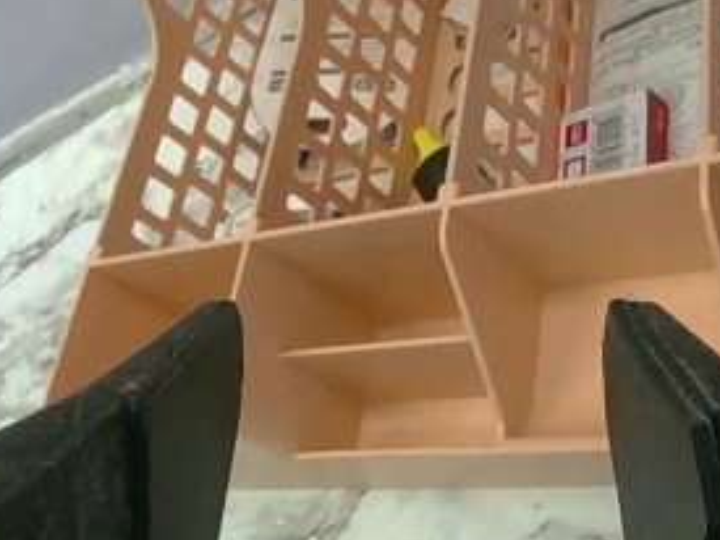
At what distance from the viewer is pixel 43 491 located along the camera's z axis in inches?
3.36

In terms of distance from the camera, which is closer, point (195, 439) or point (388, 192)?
point (195, 439)

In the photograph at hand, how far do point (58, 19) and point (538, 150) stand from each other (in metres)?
0.369

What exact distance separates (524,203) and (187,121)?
0.942 feet

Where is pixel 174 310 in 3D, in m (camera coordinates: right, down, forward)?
(-0.074, 0.016, 0.428)

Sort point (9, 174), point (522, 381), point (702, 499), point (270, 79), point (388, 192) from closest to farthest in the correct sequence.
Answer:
1. point (702, 499)
2. point (522, 381)
3. point (388, 192)
4. point (270, 79)
5. point (9, 174)

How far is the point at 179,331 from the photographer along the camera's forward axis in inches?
5.18

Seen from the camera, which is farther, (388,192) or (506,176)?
(388,192)

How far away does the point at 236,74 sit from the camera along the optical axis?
0.478m

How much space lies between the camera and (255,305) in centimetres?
35.2

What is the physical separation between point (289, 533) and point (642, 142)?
0.653 feet

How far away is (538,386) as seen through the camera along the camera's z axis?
0.334 m

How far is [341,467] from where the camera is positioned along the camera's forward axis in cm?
37.0

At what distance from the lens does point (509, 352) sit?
12.77 inches

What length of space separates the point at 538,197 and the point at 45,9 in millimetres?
422

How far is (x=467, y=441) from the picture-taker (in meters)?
0.363

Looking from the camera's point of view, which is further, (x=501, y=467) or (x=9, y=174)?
(x=9, y=174)

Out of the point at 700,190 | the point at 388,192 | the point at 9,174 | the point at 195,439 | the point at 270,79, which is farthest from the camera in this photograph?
the point at 9,174

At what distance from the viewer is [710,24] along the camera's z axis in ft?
0.907

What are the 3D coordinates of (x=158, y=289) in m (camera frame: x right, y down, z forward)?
(-0.077, 0.007, 0.410)

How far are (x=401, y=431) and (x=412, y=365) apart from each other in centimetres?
4.5

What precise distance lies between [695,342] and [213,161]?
1.369 feet

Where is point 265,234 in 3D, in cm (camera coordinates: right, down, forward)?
(-3.1, -1.2, 35.0)
